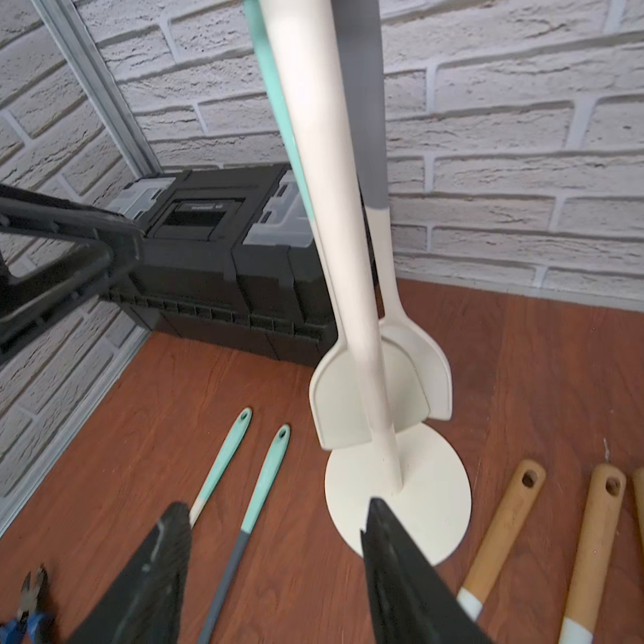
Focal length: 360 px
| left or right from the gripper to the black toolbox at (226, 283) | left |
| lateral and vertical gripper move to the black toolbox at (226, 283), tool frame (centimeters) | left: 6.1 / down: 6.3 |
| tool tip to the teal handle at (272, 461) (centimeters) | 34.0 |
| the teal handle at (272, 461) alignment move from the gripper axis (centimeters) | left: 0.9 / down: 23.9 |
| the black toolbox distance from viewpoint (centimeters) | 40.6 |
